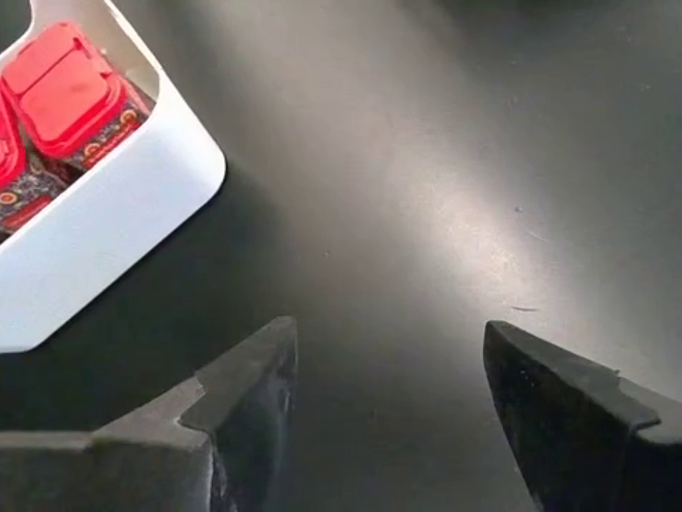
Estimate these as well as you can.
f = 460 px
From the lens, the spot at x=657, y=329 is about 0.211 m away.
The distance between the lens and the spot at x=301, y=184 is 0.271 m.
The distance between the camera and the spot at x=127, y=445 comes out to 0.044 m.
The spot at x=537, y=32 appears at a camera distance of 0.265 m.
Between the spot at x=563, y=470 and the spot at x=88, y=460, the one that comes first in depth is the spot at x=88, y=460.
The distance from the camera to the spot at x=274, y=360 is 0.086 m.
